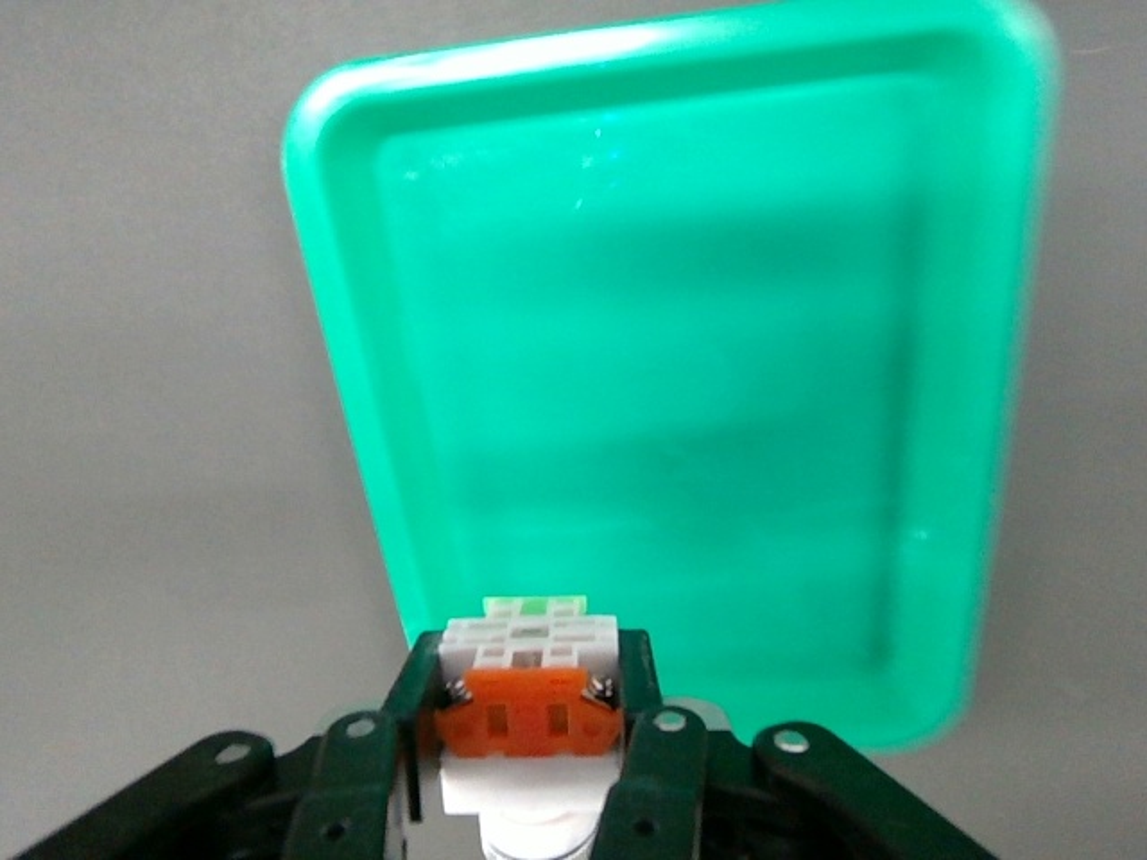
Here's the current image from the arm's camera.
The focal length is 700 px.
Verify: width of the orange-red block > 30 millimeters? Answer yes or no.
Answer: no
how big is the orange-red block lengthwise
No need to be exact.
Answer: 35 millimeters
Which would the camera see as farther away: the empty green tray or the orange-red block?
Answer: the empty green tray
